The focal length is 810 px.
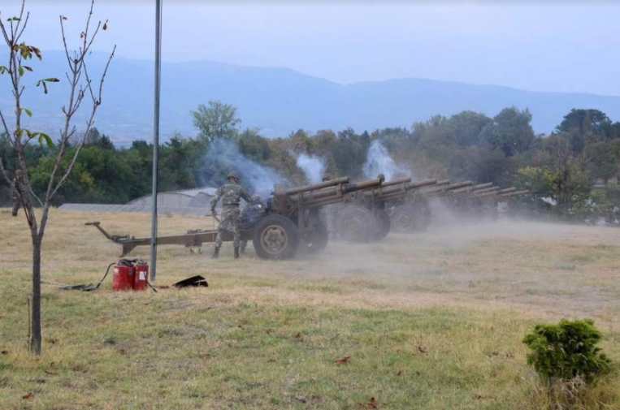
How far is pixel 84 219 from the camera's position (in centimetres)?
2655

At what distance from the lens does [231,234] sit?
1692 centimetres

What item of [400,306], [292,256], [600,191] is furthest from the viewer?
[600,191]

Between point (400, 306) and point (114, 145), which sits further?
point (114, 145)

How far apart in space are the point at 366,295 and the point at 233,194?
6271 mm

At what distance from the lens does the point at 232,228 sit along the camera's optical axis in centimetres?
1661

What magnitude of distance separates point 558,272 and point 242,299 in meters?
8.08

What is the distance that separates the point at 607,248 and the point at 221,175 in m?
27.2

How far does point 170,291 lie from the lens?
9.92 meters

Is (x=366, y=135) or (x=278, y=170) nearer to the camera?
(x=278, y=170)

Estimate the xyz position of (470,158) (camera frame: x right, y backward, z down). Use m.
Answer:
(8.67, -43.94, -2.51)

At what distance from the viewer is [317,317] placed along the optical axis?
8.46 m

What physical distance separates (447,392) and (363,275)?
8314 millimetres

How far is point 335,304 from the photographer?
941cm

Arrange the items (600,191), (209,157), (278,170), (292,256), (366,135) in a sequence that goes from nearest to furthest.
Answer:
(292,256) → (278,170) → (600,191) → (209,157) → (366,135)

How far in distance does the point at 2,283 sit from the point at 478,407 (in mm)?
6956

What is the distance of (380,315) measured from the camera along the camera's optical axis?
862 cm

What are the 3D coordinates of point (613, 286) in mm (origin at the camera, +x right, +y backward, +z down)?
(4884, -13039, 1306)

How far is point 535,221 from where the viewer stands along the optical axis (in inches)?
1377

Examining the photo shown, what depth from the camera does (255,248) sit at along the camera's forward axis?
16.7 meters

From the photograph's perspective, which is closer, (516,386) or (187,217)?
(516,386)

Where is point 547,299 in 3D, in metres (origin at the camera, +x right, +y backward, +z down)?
(3.40, -11.61, 1.35)

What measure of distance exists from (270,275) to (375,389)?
804 centimetres
